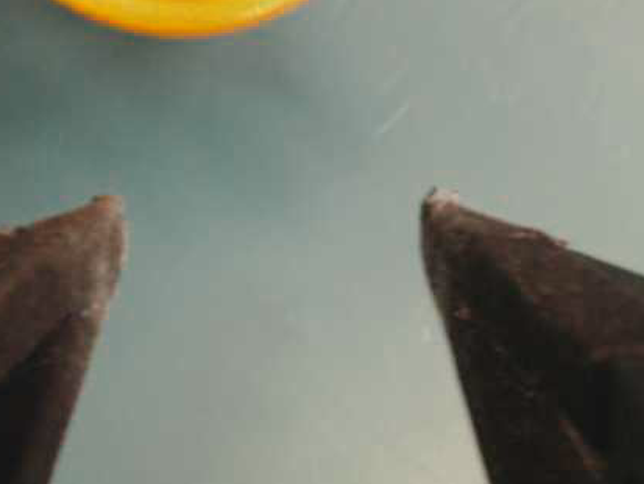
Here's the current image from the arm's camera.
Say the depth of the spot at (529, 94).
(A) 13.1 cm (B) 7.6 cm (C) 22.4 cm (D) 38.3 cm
(C)
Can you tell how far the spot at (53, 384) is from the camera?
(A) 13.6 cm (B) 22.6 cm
(A)
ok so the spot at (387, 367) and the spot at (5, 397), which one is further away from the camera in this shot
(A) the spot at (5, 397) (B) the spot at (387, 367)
(B)
